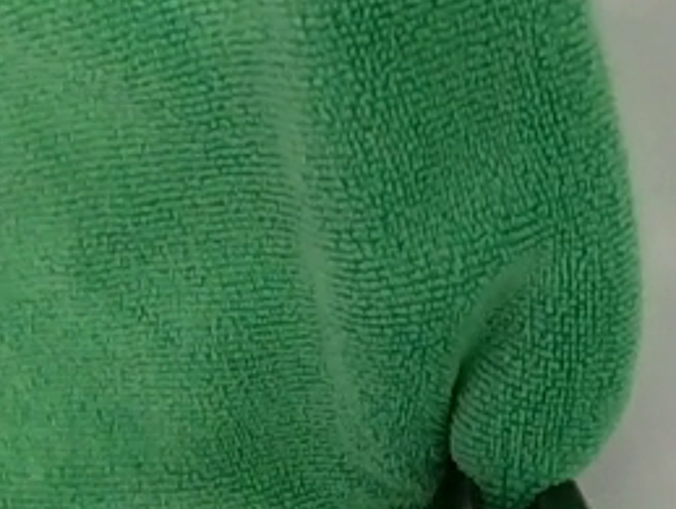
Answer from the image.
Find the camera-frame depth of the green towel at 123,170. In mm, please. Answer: approximately 138 mm
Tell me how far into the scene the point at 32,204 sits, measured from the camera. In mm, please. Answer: approximately 146 mm
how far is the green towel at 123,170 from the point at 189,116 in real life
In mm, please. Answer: approximately 13 mm
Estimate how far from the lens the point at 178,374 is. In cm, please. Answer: approximately 14.8 cm
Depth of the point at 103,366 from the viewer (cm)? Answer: approximately 15.3 cm
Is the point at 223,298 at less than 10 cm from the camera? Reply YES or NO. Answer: NO
